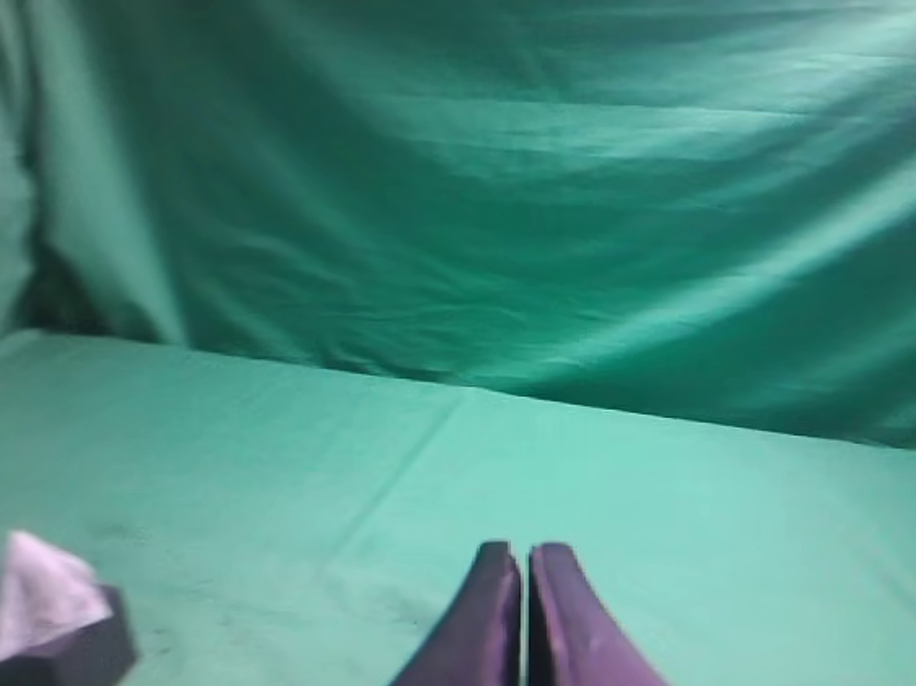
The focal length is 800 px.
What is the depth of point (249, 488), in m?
0.70
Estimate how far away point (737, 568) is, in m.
0.58
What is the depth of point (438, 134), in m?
0.79
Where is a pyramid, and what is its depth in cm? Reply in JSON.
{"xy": [44, 590], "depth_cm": 45.4}
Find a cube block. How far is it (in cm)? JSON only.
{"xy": [69, 675], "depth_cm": 45.4}
